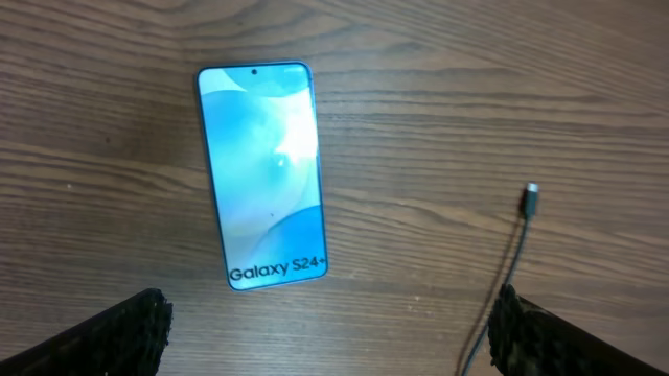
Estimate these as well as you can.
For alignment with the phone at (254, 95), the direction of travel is left.
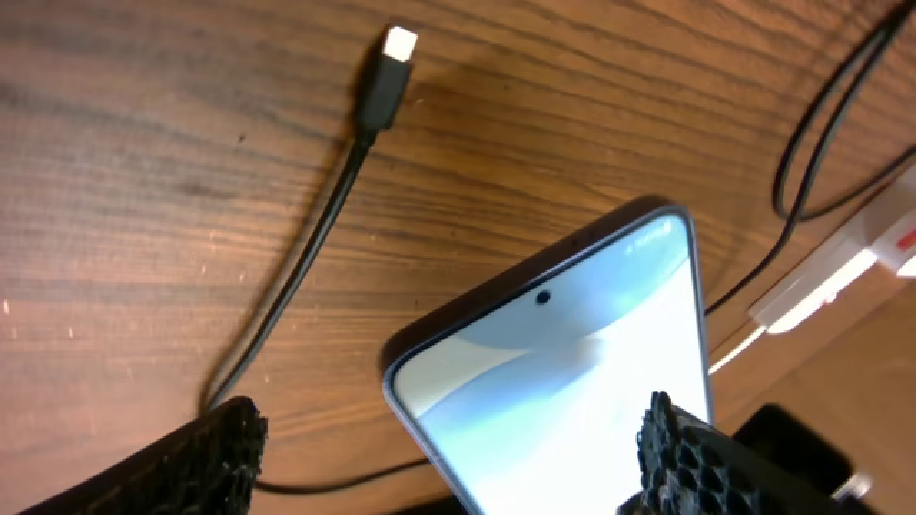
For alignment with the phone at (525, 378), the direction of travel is right.
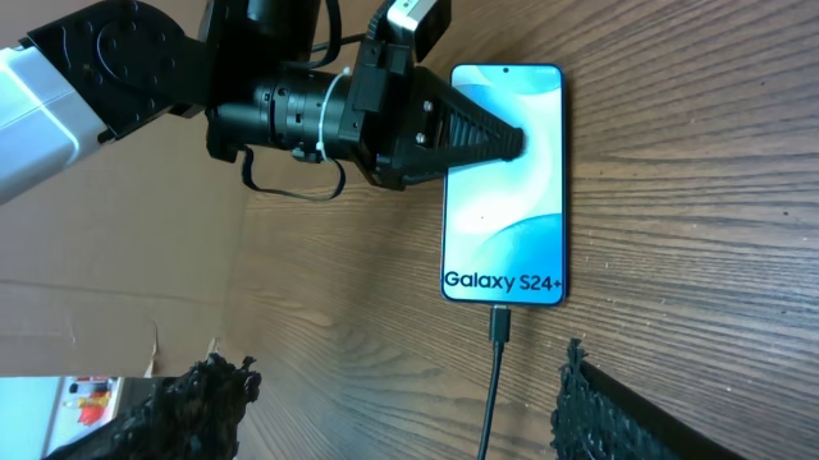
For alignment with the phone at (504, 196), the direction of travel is right.
